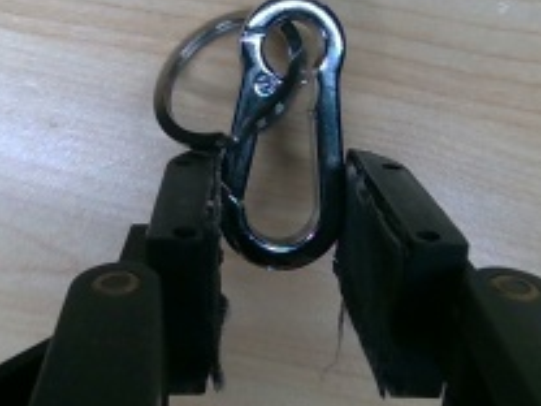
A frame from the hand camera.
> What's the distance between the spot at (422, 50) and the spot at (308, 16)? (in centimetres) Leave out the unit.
2.6
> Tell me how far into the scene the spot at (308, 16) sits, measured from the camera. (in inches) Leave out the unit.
4.0
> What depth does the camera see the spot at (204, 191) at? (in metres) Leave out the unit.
0.088
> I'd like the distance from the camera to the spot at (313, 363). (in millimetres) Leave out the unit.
138
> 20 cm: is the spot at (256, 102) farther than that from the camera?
No
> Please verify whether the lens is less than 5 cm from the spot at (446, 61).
No
